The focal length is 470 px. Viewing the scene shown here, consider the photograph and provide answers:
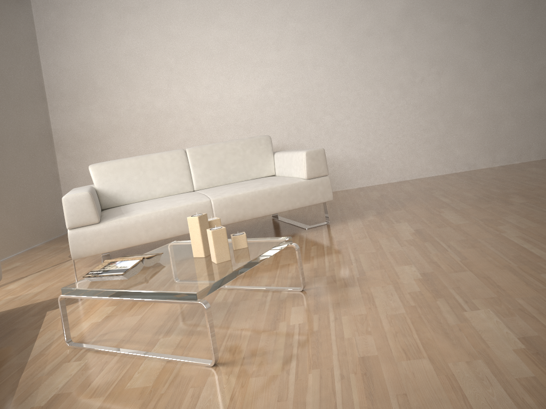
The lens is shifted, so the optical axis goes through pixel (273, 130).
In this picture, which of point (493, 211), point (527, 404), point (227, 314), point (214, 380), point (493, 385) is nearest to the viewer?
point (527, 404)

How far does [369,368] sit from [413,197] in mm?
2751

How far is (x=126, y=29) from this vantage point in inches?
210

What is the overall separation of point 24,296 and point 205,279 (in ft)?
5.85

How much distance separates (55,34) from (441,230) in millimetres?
4706

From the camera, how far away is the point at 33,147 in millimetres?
5005

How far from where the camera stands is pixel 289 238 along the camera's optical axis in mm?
2154

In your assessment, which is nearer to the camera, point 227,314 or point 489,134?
point 227,314

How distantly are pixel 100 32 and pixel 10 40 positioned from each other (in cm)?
91

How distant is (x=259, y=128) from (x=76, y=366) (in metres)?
3.61

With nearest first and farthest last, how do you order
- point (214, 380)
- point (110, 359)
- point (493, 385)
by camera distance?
point (493, 385)
point (214, 380)
point (110, 359)

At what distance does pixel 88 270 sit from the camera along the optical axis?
3284 millimetres

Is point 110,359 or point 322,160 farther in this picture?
point 322,160

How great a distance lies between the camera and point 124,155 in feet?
17.5

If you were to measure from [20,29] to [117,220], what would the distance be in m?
3.34

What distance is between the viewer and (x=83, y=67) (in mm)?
5373

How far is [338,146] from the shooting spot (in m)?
5.12

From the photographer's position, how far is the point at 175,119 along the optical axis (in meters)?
5.28

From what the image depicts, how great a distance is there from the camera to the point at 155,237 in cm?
295

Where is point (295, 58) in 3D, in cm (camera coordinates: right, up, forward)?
(25, 79, 516)

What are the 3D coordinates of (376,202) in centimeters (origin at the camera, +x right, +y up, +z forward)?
(90, -63, 407)

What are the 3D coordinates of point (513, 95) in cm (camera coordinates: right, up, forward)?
(256, 37, 496)

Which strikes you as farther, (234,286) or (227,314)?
(234,286)
